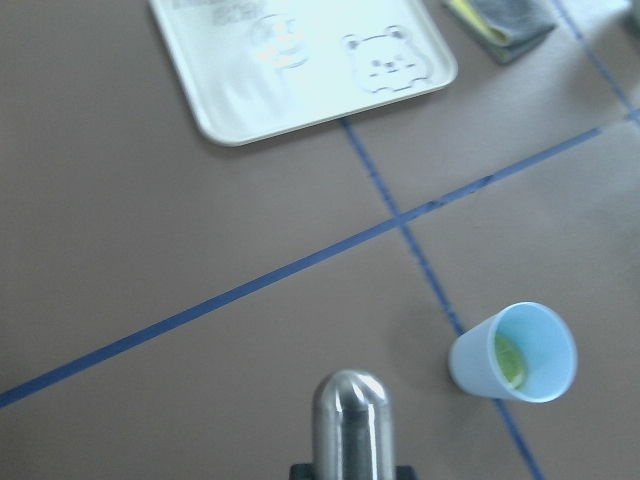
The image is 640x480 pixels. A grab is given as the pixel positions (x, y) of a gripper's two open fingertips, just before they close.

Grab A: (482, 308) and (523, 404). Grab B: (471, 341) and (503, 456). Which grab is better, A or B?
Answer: A

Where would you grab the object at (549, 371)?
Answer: [[475, 310], [505, 411]]

